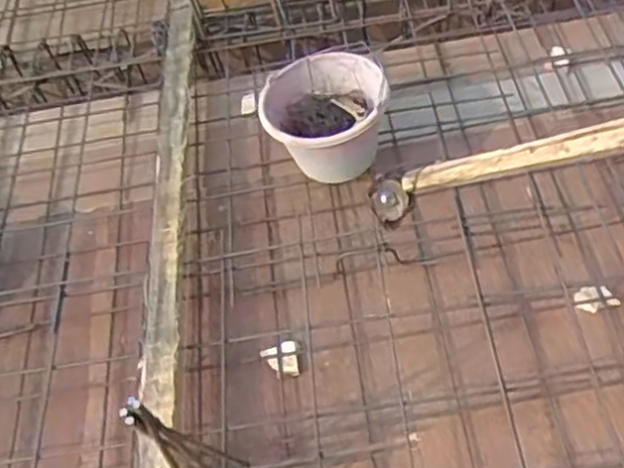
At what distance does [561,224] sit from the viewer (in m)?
1.39

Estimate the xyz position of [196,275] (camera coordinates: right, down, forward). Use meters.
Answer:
(-0.220, 0.078, 1.390)

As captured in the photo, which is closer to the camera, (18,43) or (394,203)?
(394,203)

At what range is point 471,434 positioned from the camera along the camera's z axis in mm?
1209

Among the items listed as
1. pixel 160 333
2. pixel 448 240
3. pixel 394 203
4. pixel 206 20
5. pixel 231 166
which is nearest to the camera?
pixel 394 203

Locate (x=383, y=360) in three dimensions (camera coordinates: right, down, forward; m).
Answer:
(0.133, 0.230, 1.301)

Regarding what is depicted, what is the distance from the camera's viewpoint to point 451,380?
4.166 feet

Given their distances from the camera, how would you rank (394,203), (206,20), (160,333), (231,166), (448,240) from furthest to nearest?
(206,20), (231,166), (448,240), (160,333), (394,203)

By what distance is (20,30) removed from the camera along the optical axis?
6.113 ft

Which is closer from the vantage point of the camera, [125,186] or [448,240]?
[448,240]

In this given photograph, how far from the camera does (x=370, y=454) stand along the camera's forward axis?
1198 millimetres

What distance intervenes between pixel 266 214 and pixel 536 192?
0.57 m

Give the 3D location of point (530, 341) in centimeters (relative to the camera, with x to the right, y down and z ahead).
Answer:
(39.7, 19.4, 126.8)

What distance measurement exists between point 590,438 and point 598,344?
6.95 inches

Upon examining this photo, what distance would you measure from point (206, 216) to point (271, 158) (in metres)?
0.20

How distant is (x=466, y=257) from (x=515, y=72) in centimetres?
53.4

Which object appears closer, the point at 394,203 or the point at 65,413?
the point at 394,203

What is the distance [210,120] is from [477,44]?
69.5cm

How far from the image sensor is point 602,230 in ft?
4.54

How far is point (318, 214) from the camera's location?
152.0 centimetres

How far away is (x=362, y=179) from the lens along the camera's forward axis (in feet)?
4.86

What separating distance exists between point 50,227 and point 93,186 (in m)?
0.14

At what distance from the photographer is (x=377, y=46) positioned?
177.4cm
